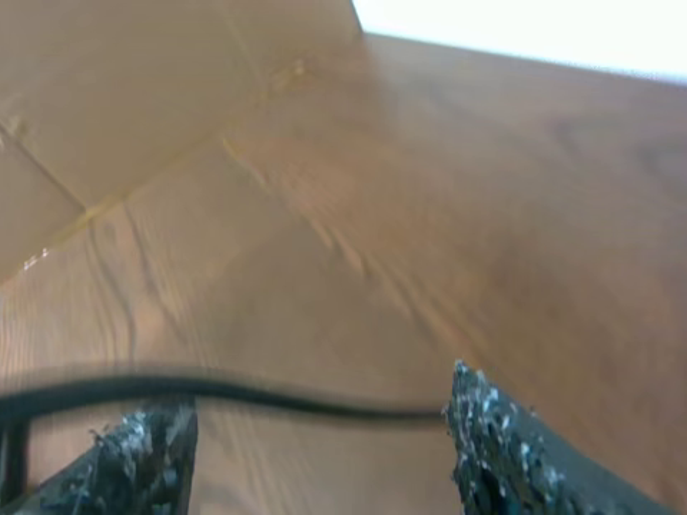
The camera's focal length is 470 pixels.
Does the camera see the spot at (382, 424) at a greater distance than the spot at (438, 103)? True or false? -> false
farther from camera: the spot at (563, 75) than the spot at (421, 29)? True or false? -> false
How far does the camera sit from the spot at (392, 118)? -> 60.9 centimeters
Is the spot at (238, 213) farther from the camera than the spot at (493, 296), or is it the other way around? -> the spot at (238, 213)
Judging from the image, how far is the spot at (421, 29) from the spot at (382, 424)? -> 62.8 centimeters
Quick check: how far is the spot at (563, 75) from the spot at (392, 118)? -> 19.8 centimeters
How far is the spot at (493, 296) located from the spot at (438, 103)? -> 31.1 centimeters
